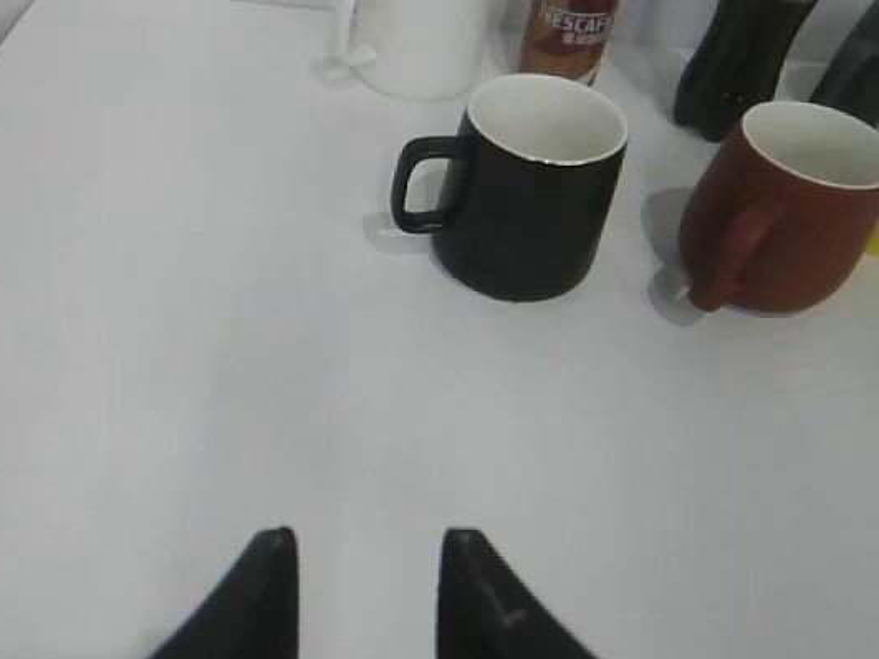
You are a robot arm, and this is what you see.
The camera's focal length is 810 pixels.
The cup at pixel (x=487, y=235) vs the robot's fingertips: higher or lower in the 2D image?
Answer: higher
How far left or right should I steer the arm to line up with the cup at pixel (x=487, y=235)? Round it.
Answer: right: 7 cm
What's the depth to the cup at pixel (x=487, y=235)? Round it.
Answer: around 41 cm
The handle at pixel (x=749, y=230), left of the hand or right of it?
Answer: right
